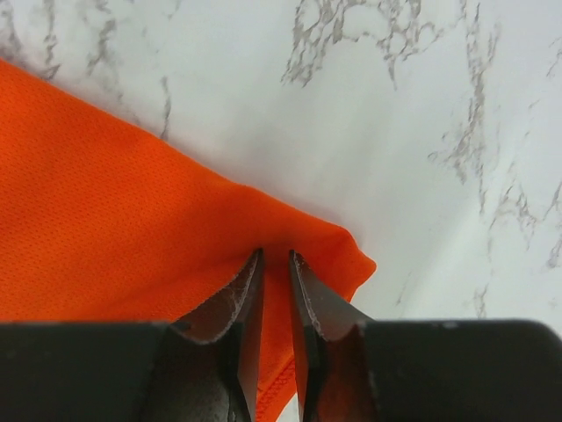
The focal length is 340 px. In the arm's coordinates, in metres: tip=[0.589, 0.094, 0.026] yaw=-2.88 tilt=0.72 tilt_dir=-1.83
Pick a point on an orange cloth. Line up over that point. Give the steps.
Orange cloth: pixel (119, 230)
Where the gripper would land: (274, 259)
Error right in the picture ~ -0.059 m
Error up in the picture ~ 0.022 m
Picture right, in the arm's axes = (cos(yaw), sin(yaw)) = (cos(-2.88), sin(-2.88)) = (-0.966, -0.259)
Picture up, in the arm's axes = (-sin(yaw), cos(yaw)) = (0.259, -0.966)
Move = error right * picture right + error up * picture up = -0.059 * (-0.966, -0.259) + 0.022 * (0.259, -0.966) = (0.063, -0.006) m
Goal = tip + move = (0.589, 0.094) + (0.063, -0.006) = (0.652, 0.088) m
Distance to move = sqrt(0.063**2 + (-0.006)**2) = 0.063 m
Lined up to begin with (within 0.02 m)? 0.063 >= 0.02, so no
